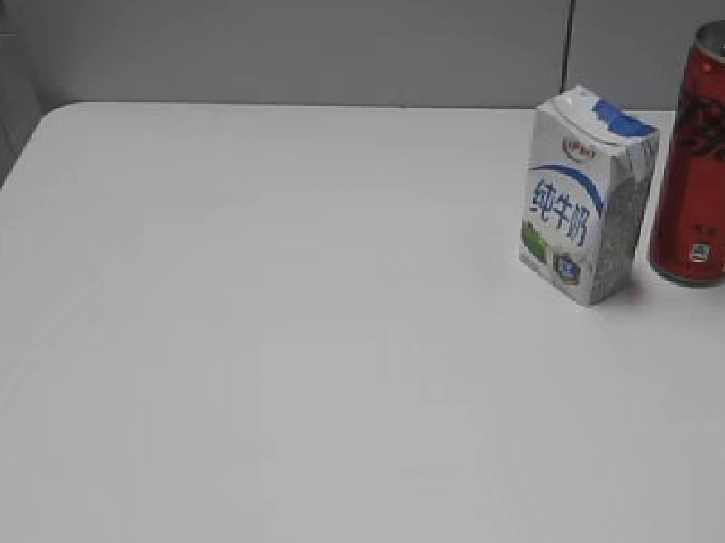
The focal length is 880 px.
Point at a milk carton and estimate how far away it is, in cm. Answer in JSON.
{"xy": [585, 194], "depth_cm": 46.4}
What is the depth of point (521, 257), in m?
0.541
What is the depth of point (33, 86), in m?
0.645
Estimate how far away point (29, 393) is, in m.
0.450
